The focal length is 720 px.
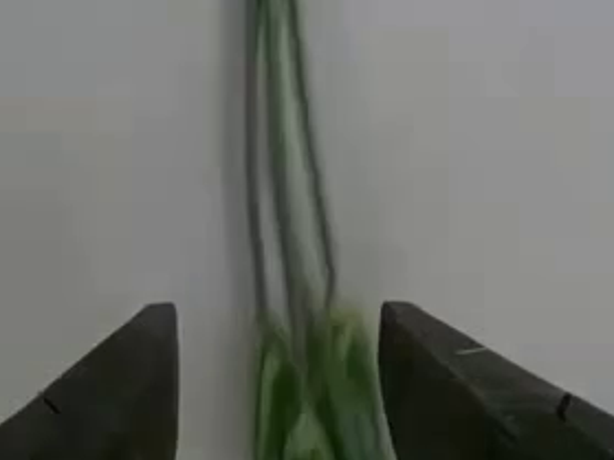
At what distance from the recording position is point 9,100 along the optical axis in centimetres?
12.5

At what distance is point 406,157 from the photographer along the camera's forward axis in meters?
0.151

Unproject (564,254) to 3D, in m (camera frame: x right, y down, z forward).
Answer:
(0.055, 0.005, 0.165)

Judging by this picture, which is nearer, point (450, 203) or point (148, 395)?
point (148, 395)

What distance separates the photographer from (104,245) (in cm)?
13.4

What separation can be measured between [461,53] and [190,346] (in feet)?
0.267

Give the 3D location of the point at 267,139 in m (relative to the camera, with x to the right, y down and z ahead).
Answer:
(-0.008, -0.018, 0.141)

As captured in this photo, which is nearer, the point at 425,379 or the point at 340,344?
the point at 425,379

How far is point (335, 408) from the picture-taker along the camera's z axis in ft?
0.497

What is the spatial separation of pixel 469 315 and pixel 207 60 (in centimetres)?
7.8

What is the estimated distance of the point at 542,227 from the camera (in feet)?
0.534

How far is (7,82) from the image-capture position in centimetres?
12.5

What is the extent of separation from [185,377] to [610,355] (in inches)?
3.82

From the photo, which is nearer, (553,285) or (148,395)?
(148,395)

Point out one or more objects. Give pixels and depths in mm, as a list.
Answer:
- thin green stem (284,190): 144 mm

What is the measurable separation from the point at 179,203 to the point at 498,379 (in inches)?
2.95

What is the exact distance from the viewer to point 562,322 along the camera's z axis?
0.167 m

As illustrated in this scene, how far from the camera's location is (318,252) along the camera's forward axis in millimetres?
147
